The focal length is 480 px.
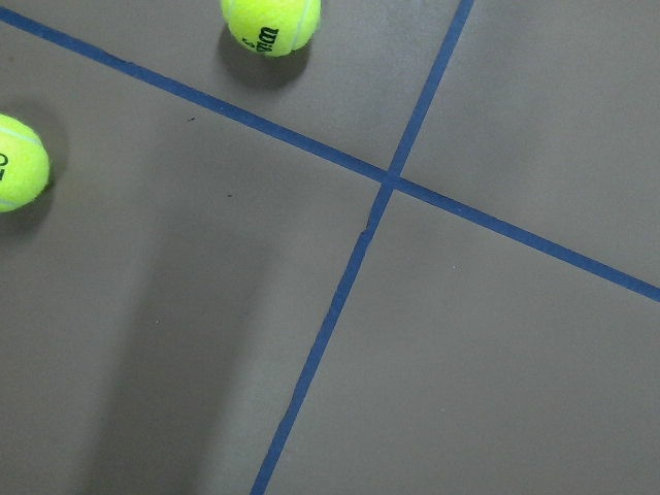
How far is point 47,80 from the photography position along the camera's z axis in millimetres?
363

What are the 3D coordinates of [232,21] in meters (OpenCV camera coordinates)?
(-0.066, -0.151, 0.320)

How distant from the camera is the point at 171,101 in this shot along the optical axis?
36.5cm

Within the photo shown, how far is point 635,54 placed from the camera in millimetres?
373

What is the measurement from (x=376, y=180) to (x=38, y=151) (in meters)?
0.242

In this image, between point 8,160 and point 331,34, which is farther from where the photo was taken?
point 331,34

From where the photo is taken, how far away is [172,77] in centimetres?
36.5

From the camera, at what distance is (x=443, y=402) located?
0.375 m

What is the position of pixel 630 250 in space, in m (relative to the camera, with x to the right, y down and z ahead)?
(0.237, 0.003, 0.376)

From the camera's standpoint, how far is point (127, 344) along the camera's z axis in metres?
0.367

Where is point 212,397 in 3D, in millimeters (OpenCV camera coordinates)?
(-92, 118, 370)

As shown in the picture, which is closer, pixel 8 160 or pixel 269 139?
pixel 8 160

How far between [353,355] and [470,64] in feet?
0.801

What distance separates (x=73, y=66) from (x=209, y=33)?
0.107 m

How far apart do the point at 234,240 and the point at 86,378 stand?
6.15 inches

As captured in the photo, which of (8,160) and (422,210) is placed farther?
(422,210)

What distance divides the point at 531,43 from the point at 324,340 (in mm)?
282

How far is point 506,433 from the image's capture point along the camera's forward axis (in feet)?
1.235

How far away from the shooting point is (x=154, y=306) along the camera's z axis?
0.367m

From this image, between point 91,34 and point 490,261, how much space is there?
1.160 ft

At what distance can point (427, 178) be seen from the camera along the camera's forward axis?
37.1 cm
